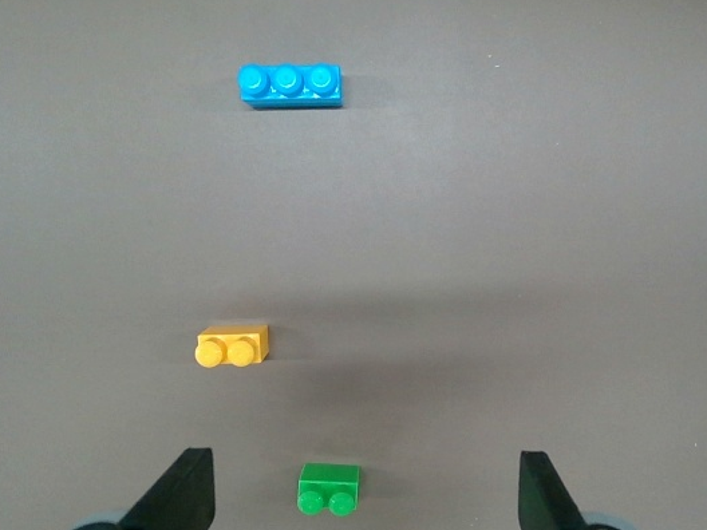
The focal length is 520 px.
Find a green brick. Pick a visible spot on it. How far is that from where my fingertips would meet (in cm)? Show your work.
Where the fingertips would meet: pixel (369, 462), depth ≈ 16.4 cm
Green brick: pixel (330, 489), depth ≈ 54.9 cm
Forward = object depth - fingertip depth = 54.9 - 16.4 = 38.5 cm
Right of the fingertips ≈ -6.6 cm
Down from the fingertips ≈ 17.4 cm
Total distance = √(forward² + right² + down²) = √(38.5² + (-6.6)² + 17.4²) = 42.8 cm
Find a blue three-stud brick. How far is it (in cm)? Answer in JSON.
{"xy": [292, 83], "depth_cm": 48.2}
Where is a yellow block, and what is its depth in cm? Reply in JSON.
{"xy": [232, 344], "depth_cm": 50.6}
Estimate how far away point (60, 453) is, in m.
0.574
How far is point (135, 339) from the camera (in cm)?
56.0
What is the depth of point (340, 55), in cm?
52.6
